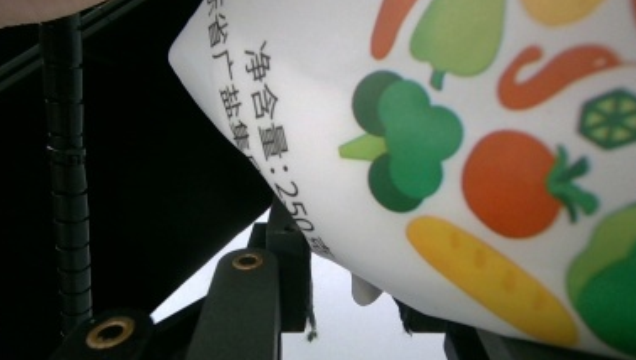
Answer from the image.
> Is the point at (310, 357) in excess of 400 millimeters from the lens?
nope
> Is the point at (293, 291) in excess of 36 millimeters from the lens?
yep
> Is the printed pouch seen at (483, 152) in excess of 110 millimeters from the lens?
nope
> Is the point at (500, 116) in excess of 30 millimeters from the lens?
yep
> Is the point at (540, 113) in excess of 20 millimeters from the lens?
yep
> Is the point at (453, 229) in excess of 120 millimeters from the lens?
nope
